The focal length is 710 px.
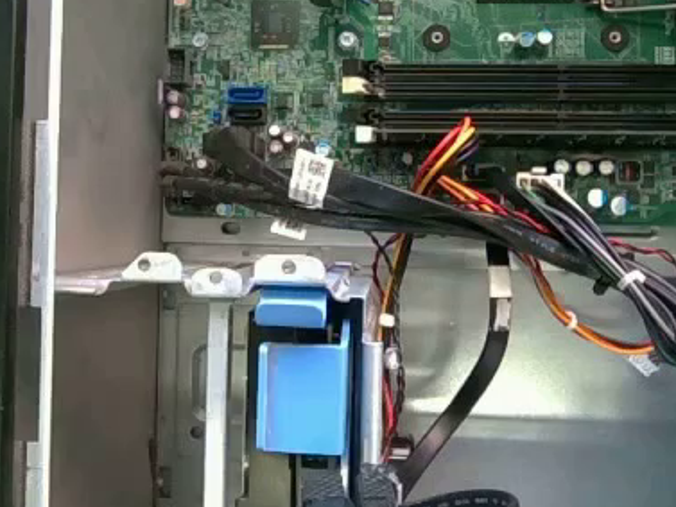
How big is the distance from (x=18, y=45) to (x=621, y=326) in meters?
0.268

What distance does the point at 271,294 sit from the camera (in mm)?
173

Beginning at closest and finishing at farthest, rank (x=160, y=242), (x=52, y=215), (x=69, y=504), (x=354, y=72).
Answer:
(x=52, y=215) → (x=69, y=504) → (x=354, y=72) → (x=160, y=242)

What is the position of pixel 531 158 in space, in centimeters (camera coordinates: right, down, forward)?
(8.2, -4.1, 30.5)

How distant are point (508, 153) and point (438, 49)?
5.4cm

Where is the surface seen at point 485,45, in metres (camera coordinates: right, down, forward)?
(0.063, -0.090, 0.306)

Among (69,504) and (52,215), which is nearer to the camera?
(52,215)

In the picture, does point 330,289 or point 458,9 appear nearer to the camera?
point 330,289

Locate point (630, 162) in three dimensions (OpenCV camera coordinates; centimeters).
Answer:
(12.0, -3.8, 29.7)

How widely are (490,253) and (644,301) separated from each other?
0.054 metres

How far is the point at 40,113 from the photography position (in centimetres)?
16.3

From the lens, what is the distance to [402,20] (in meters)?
0.308

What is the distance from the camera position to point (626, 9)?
0.968ft

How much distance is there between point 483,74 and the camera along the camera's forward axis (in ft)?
0.979

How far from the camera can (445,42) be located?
12.02 inches

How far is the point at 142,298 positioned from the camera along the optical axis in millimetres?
308

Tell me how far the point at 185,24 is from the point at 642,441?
27.5 cm

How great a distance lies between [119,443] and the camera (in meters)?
0.277

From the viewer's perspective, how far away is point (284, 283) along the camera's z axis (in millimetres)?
173

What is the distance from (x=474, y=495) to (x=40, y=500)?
0.116 m

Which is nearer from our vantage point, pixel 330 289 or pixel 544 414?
pixel 330 289

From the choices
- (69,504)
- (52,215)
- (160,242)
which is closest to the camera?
(52,215)

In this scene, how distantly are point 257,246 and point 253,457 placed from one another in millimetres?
154
